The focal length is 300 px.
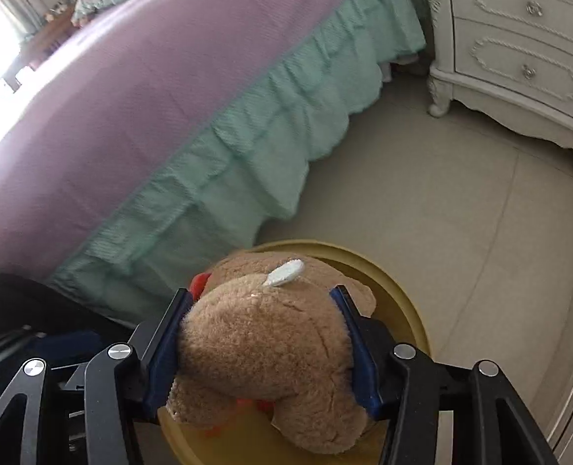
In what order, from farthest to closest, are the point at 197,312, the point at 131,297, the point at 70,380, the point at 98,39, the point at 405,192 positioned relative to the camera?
the point at 405,192, the point at 131,297, the point at 98,39, the point at 197,312, the point at 70,380

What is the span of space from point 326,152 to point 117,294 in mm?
443

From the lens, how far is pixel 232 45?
326 millimetres

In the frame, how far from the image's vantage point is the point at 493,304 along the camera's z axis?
0.453 m

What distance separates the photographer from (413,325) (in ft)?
0.825

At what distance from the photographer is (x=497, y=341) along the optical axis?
420 millimetres

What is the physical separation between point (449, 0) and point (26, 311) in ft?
2.669

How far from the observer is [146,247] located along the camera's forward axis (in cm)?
37.8

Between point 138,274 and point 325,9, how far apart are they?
1.646ft

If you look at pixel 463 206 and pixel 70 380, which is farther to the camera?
pixel 463 206

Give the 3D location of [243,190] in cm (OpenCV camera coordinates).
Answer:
(-6.6, -6.5, 46.4)

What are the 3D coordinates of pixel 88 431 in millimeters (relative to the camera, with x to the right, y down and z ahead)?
(-41, 44, 45)

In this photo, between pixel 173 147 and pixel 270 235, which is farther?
pixel 270 235

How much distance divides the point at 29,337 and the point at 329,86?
0.536 m

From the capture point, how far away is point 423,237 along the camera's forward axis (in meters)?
0.564

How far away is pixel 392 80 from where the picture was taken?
81.3 centimetres

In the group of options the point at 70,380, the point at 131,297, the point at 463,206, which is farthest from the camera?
the point at 463,206

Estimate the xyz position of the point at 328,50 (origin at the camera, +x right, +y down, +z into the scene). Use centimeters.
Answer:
(7.8, -30.3, 43.9)

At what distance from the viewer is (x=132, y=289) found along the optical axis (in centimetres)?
40.5

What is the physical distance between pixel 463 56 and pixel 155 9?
2.008 feet

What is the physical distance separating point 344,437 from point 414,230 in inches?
21.68

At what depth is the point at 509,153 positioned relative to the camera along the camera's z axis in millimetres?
570

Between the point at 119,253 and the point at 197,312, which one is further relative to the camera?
the point at 119,253
